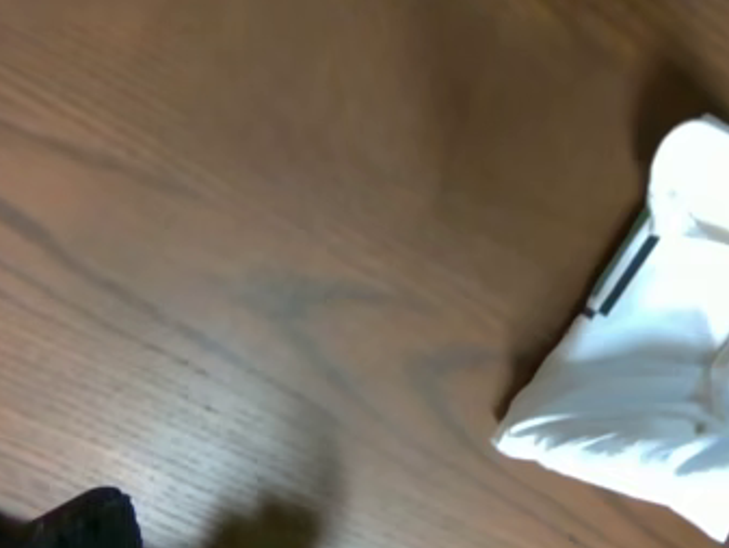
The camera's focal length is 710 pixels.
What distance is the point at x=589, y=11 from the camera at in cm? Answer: about 40.9 cm
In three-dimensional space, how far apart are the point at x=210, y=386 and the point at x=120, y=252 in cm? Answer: about 8.9 cm
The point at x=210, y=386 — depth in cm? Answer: about 41.0 cm
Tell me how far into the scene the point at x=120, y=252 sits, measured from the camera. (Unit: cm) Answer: about 40.7 cm
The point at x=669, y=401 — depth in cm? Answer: about 37.4 cm
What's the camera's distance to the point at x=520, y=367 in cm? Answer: about 41.2 cm
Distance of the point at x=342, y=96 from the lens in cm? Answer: about 40.8 cm
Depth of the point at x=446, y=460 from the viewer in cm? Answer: about 41.3 cm
